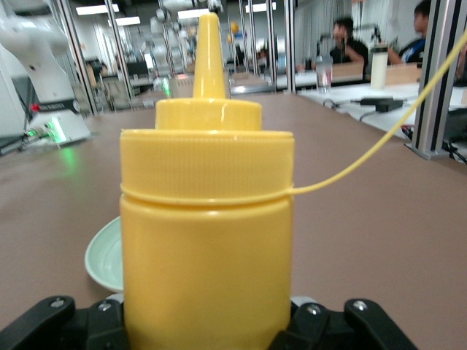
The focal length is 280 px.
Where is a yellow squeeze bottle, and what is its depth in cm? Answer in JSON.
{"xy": [206, 203], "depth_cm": 7.6}
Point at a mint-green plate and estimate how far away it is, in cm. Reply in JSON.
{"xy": [103, 257], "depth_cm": 33.4}
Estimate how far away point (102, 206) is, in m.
0.494
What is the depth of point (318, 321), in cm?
10.2
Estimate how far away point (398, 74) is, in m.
1.554
